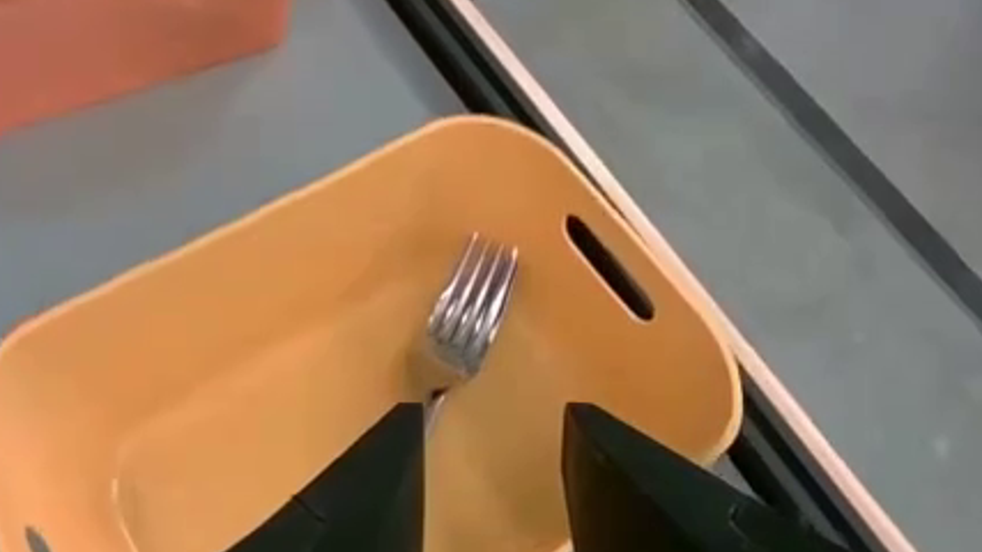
* **sideways alignment to the orange bin at column 12, row 40 (cm; positive means right):** -18.7
* **the fork at column 468, row 316 along-axis offset from the jaw tips (cm):** 18.3
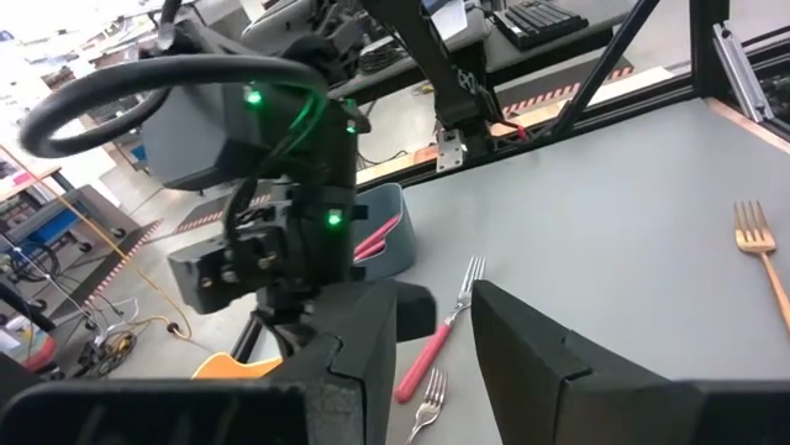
* **sideways alignment to the gold fork at column 756, row 241 (cm; count right as positive):** +32.5
* **the gold fork at column 756, row 241 along-axis offset from the jaw tips (cm):** 24.9
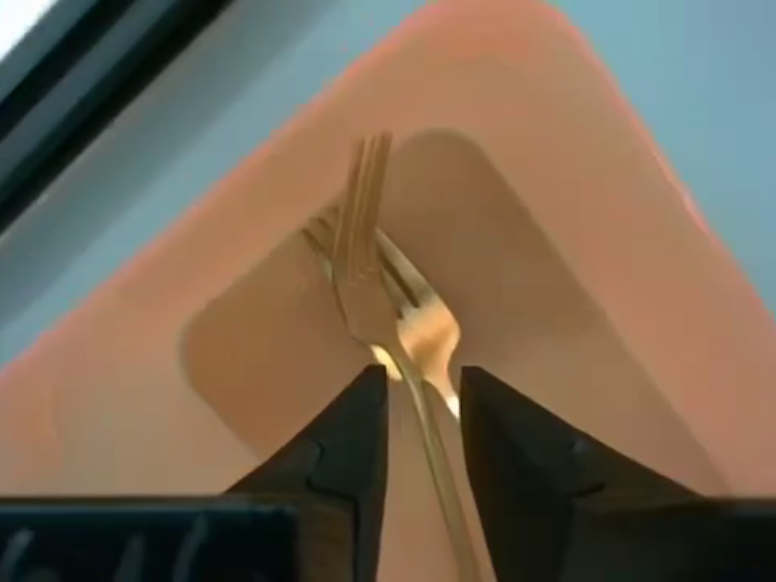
* **sideways alignment to the gold fork at column 361, row 290 (cm; use signs: + is right):** -1.5
* **the gold fork at column 361, row 290 along-axis offset from the jaw tips (cm):** 3.6
